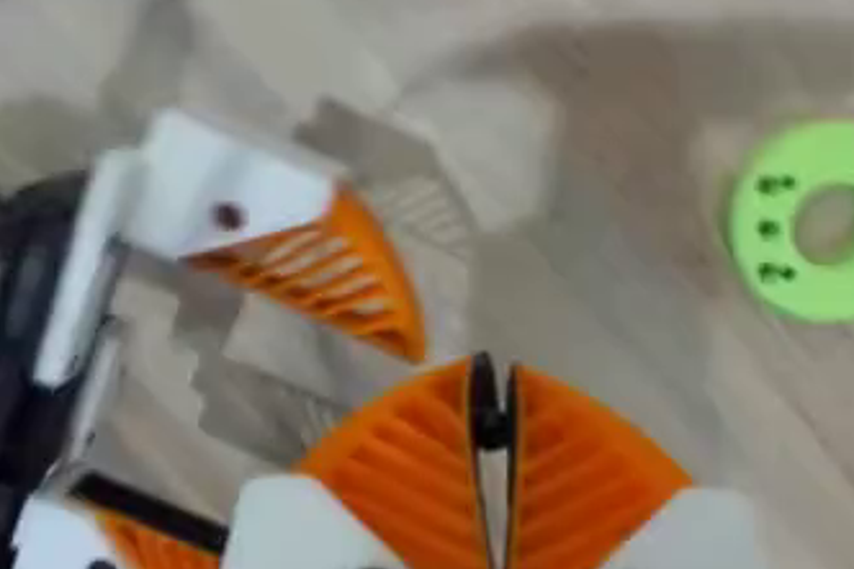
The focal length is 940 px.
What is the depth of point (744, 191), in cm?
41.6
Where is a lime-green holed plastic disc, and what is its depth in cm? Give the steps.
Pixel: (821, 155)
Edge pixels: (832, 122), (832, 320)
Span in pixels = 320 - 122 = 198 px
Real span ≈ 8.8 cm
Distance = focal length × real span / span in pixels = 940 × 8.8 / 198 = 41.8 cm
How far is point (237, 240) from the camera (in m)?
0.270
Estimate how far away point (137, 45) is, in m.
0.432
